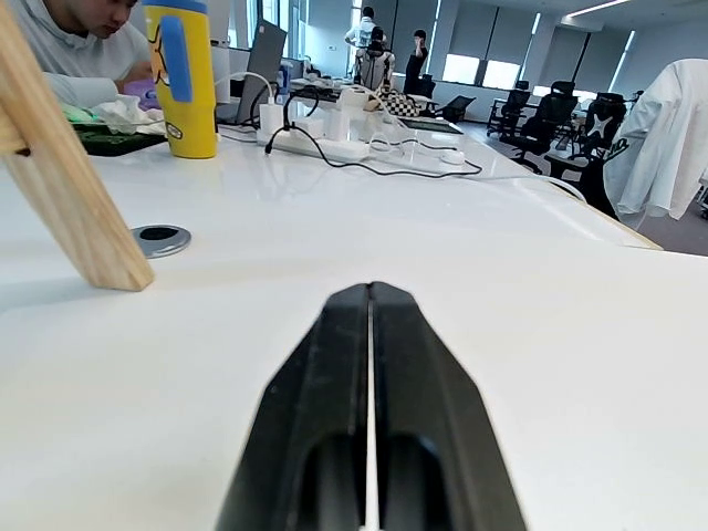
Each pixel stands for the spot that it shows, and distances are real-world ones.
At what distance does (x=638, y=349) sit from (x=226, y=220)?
1.195 feet

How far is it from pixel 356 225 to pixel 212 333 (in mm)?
214

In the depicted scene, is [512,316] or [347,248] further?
[347,248]

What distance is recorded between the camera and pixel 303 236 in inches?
13.05

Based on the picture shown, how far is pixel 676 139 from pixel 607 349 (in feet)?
5.20

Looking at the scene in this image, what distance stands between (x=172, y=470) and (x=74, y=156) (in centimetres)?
15.5

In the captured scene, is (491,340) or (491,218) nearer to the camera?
(491,340)

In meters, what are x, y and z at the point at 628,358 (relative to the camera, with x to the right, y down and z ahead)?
(0.178, 0.052, 0.223)

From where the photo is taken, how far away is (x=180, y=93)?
0.47 metres

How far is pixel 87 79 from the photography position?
80.9 cm

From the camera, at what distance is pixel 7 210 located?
1.008 feet

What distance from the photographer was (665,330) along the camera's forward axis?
0.844ft

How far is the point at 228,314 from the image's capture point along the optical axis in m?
0.22

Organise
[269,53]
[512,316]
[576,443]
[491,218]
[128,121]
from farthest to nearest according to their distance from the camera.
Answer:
[269,53]
[128,121]
[491,218]
[512,316]
[576,443]

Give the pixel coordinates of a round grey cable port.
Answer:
(162, 238)

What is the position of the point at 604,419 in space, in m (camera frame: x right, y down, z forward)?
(0.129, 0.074, 0.177)

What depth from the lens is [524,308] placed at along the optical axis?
26.2 centimetres

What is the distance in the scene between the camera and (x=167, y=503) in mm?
122
